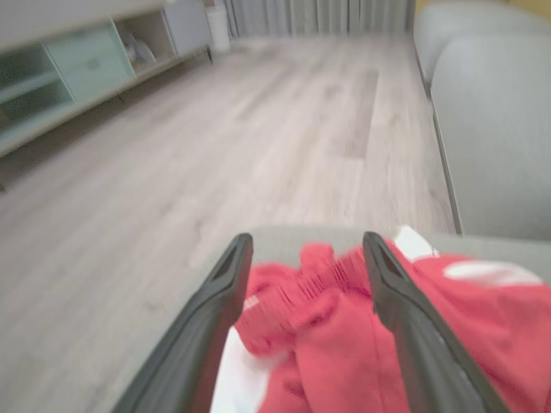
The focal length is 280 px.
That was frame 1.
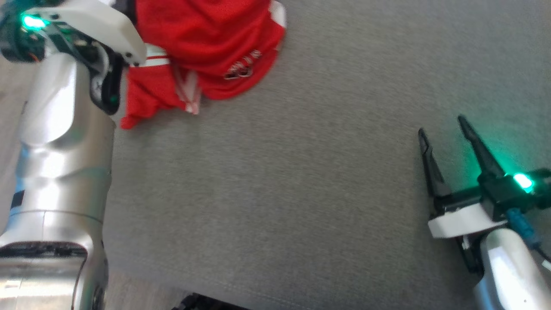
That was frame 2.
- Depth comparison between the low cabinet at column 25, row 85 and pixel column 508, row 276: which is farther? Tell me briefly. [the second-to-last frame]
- The low cabinet at column 25, row 85 is the more distant one.
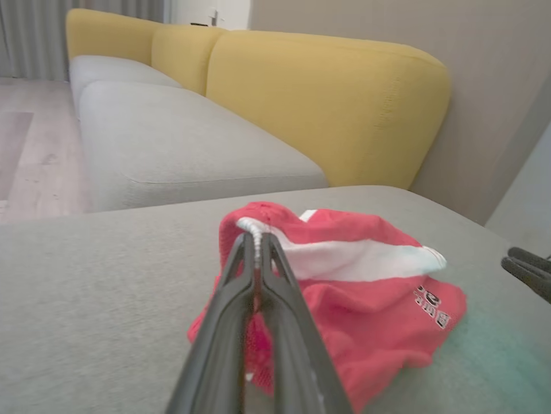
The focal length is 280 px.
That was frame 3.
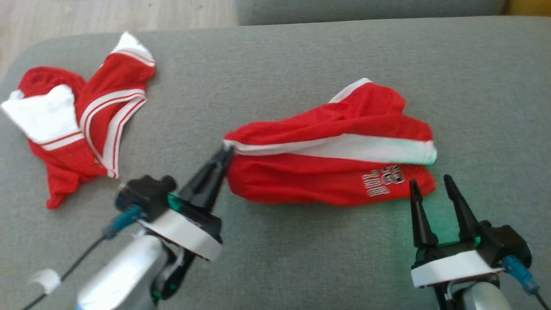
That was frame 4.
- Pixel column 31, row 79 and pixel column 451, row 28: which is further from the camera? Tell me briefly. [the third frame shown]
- Pixel column 31, row 79 is the more distant one.
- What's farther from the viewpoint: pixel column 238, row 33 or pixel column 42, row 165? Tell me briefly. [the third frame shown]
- pixel column 238, row 33
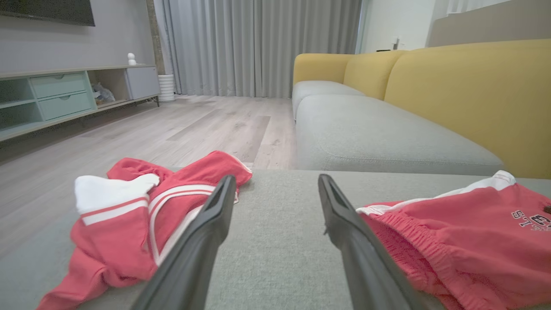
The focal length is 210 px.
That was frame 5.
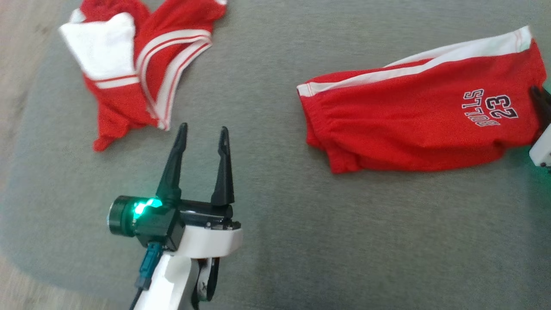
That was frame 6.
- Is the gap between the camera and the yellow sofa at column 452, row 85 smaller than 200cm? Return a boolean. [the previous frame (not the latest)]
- true
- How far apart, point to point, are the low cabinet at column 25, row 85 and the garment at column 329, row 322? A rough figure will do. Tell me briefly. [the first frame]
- My estimate is 180cm.
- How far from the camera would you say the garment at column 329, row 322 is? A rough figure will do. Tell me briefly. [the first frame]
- Somewhere near 13cm.
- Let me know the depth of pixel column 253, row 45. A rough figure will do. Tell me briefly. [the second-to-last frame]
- Looks like 336cm.
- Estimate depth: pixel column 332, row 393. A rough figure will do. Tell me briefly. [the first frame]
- I'd say 11cm.
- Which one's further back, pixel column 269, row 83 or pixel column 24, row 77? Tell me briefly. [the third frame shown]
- Pixel column 24, row 77 is further.
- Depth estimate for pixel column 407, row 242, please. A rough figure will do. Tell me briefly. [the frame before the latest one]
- It's 19cm away.
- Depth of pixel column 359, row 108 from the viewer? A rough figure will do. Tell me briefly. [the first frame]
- 148cm from the camera.
